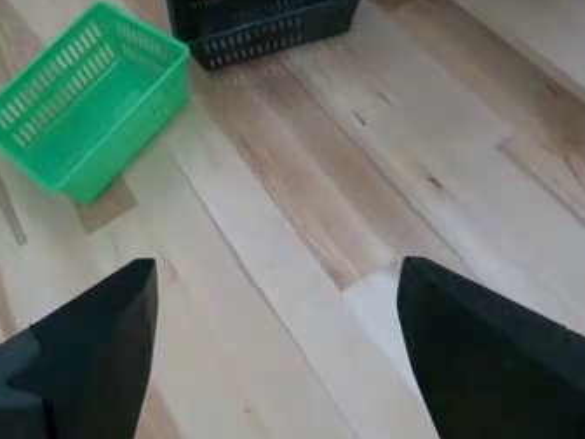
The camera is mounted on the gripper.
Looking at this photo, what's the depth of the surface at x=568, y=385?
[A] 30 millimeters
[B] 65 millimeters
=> B
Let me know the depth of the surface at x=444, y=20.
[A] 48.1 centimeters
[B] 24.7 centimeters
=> A
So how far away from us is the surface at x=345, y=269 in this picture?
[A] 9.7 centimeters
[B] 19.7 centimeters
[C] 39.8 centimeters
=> C
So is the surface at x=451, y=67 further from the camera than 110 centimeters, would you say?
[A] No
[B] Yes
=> A
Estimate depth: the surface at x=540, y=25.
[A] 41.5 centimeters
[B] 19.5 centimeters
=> A
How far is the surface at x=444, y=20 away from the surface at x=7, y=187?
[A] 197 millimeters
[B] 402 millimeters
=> B
